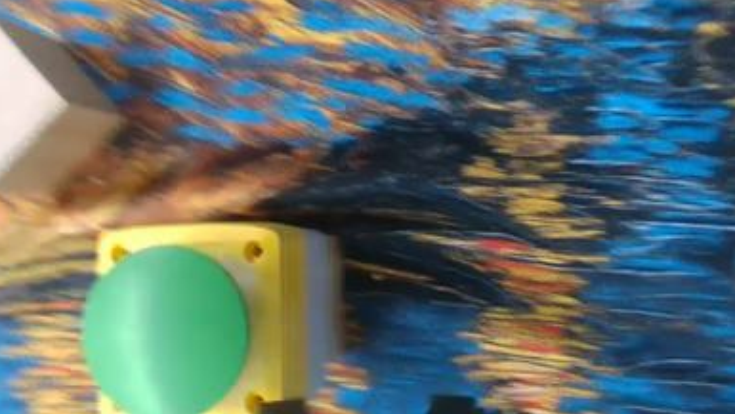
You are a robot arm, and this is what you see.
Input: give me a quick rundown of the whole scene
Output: A yellow box with a big round green button on its face sits at the lower left, with part of a pale white or grey block above it at the left edge. Both are on a streaky, textured fabric in blue, black, gold and rust tones. The image is fairly blurry, and two small dark shapes poke in at the bottom edge.
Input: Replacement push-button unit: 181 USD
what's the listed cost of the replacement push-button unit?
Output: The replacement push-button unit is listed at 181 USD.
Input: What's the distance to the cube seen at <8, 107> from the camera position, in m?
Output: 0.404
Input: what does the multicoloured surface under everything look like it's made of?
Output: Woven or shaggy fabric, like a rug
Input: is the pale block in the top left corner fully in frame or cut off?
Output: It's cut off by the left edge of the image.
Input: How far from the camera would you say the point at <508, 186> is, in m?
Output: 0.410
